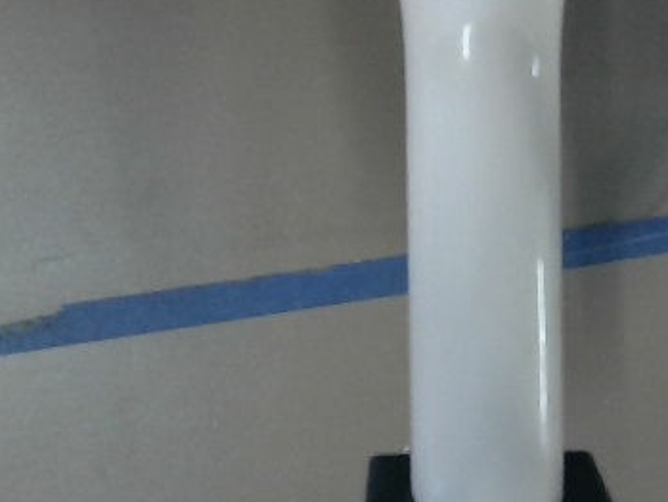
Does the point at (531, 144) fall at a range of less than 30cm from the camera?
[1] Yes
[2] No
[1]
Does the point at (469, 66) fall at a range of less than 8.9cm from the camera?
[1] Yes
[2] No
[2]
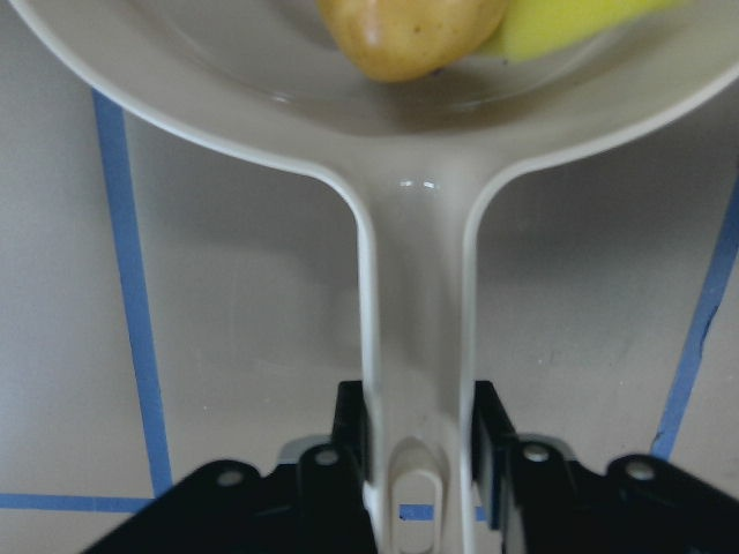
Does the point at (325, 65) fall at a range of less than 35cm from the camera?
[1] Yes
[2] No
[1]
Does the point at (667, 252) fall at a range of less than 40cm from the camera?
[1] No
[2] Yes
[2]
